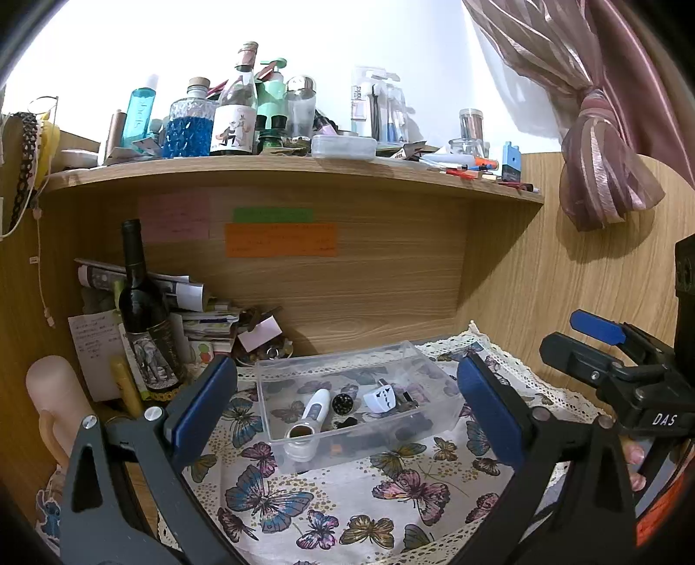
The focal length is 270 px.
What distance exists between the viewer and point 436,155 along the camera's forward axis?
0.351 m

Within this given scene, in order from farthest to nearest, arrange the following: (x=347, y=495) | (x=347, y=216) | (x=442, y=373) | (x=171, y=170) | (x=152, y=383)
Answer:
(x=347, y=216)
(x=442, y=373)
(x=152, y=383)
(x=347, y=495)
(x=171, y=170)

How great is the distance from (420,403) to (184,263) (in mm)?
473

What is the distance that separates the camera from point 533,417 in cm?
6.0

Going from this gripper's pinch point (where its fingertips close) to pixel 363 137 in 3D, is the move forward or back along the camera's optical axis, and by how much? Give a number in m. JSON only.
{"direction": "forward", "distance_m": 0.105}

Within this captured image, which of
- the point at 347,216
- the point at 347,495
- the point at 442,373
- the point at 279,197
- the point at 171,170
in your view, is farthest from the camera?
the point at 347,216

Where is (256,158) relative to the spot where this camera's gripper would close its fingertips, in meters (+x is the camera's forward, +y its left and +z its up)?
(0.100, 0.088, 0.153)

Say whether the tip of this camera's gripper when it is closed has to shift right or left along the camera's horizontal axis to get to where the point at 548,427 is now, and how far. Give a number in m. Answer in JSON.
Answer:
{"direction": "right", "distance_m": 0.061}

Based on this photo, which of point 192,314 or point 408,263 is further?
point 408,263

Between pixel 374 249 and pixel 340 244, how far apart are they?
0.072m

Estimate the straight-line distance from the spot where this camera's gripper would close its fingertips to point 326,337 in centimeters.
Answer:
42.9

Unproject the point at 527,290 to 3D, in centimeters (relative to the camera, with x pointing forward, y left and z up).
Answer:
(42.0, -34.0, -2.0)

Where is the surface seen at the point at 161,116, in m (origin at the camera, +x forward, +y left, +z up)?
(0.335, 0.346, 0.305)

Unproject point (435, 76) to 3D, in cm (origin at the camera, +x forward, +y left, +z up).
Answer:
(47.4, -21.2, 48.6)

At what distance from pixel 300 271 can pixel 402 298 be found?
0.233m

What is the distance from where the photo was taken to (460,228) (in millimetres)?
579

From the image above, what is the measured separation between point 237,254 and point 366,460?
39.1cm

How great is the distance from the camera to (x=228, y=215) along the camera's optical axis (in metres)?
0.427

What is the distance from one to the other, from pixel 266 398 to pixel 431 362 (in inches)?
10.34

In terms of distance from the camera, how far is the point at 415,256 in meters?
0.563

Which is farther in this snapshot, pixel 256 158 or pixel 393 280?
pixel 393 280

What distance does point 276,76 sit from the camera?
32.3cm

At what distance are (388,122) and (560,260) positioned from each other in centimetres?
39.5

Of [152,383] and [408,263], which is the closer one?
[152,383]

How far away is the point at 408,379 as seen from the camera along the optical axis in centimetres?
44.0

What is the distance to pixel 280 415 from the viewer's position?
0.349 m

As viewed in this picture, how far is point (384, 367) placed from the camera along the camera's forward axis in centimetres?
48.4
